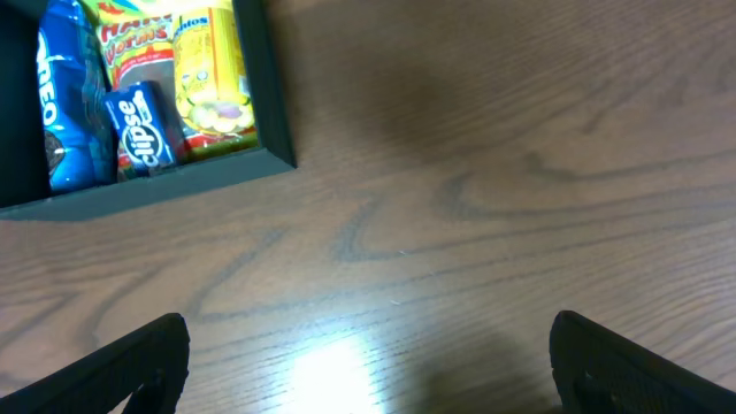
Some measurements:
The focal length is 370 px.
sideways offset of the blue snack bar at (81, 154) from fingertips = Left: 22.5 centimetres
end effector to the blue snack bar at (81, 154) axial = 20.8 centimetres
